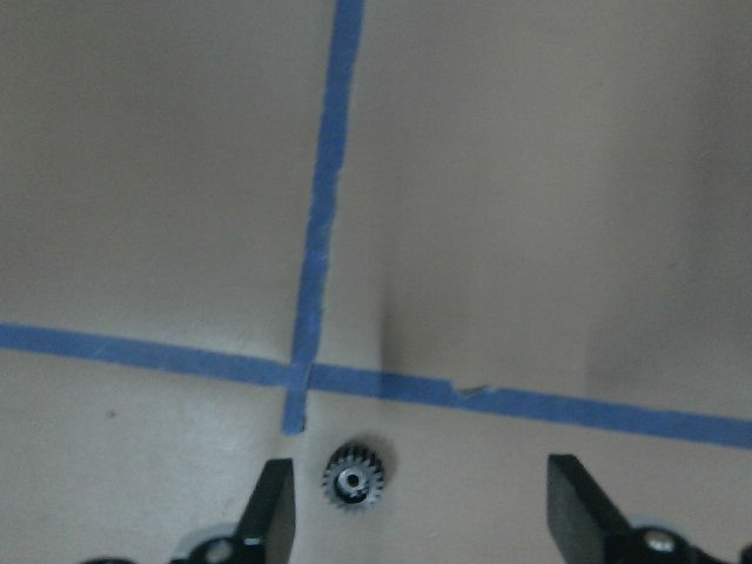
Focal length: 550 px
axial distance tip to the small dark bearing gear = 3.9 cm
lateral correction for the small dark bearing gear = 2.1 cm left
